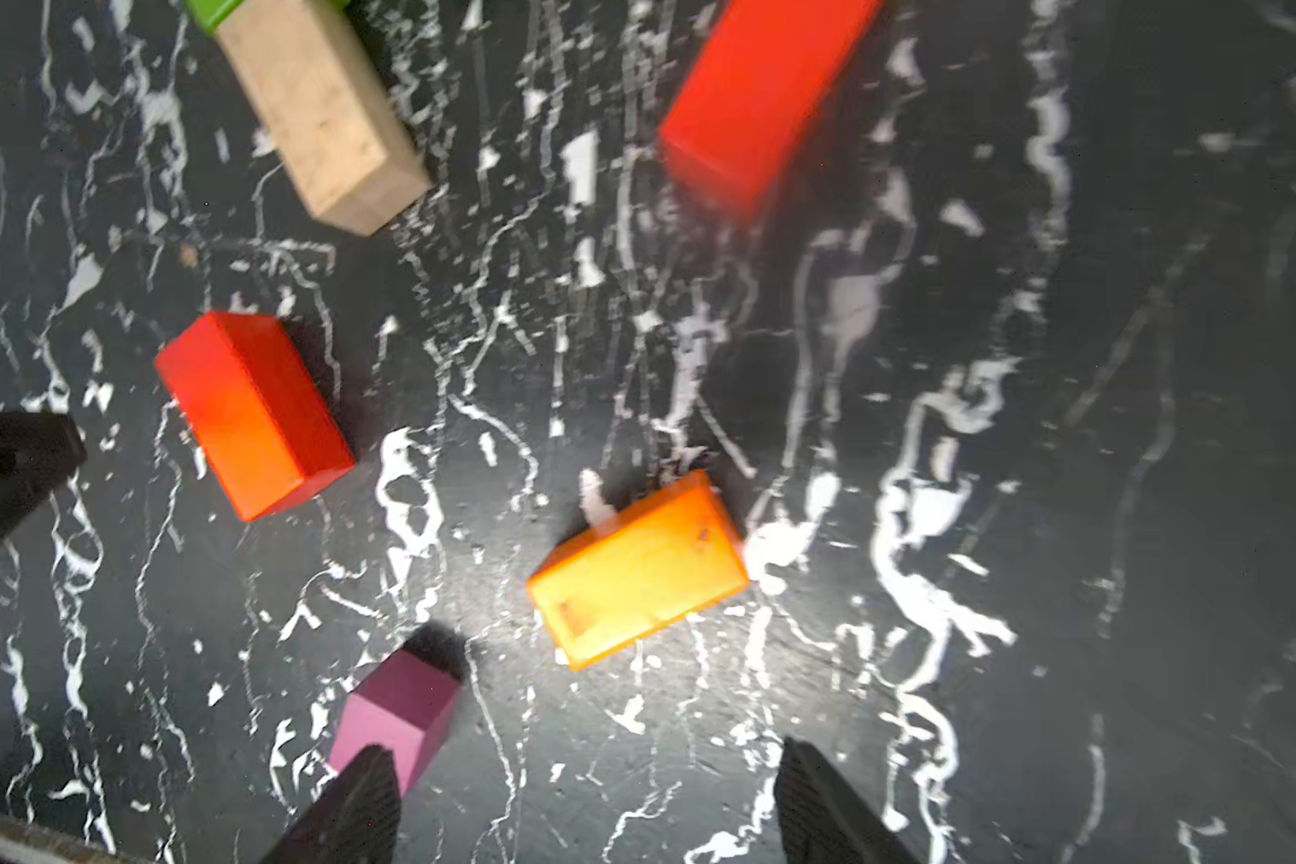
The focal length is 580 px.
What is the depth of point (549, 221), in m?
0.186
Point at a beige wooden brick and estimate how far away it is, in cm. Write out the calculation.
Position in the image: (308, 78)
Edge pixels: (267, 130), (376, 73)
Apparent size = √((376 − 267)² + (130 − 73)²) = 123 px
Actual size ≈ 3.6 cm
Distance = focal length × actual size ÷ apparent size = 580 × 3.6 ÷ 123 = 17.0 cm
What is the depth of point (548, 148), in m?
0.183
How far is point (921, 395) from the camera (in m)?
0.170
